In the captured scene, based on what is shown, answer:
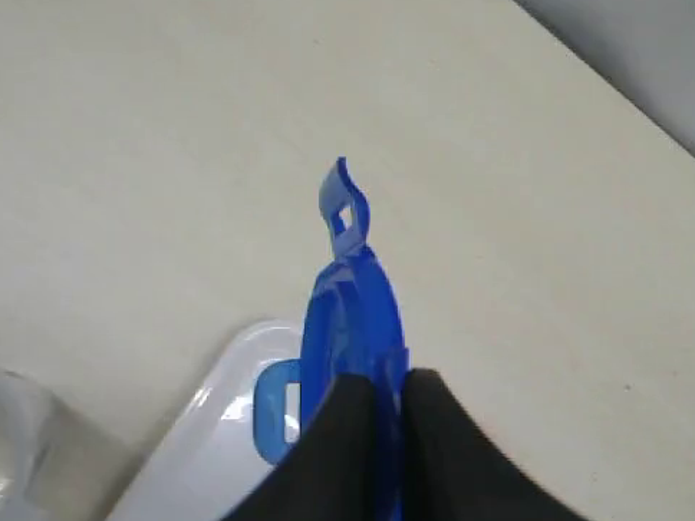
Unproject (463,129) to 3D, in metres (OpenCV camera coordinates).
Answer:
(0.070, -0.079, 0.425)

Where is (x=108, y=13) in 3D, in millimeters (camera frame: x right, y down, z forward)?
(-124, -128, 372)

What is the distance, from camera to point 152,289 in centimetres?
35.5

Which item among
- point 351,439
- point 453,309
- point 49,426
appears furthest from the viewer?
point 453,309

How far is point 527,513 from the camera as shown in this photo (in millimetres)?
72

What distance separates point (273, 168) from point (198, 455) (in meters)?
0.15

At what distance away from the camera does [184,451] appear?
0.34m

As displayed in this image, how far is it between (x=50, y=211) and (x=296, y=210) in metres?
0.12

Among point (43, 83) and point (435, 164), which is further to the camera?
point (435, 164)

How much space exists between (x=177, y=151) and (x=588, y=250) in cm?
25.1

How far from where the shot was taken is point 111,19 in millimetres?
372

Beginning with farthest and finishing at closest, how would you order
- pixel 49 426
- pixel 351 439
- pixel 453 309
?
1. pixel 453 309
2. pixel 49 426
3. pixel 351 439

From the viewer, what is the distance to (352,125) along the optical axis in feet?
1.32

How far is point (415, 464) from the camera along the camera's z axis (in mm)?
92

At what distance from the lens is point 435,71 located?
1.397 feet

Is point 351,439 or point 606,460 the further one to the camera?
point 606,460

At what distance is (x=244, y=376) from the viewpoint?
35.8cm

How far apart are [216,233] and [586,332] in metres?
0.23

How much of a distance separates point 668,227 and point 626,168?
0.05m

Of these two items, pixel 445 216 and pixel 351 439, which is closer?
pixel 351 439

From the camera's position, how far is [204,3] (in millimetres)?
389

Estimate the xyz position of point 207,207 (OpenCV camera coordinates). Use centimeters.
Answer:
(-7.3, -2.8, 37.0)

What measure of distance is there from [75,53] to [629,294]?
1.136 feet
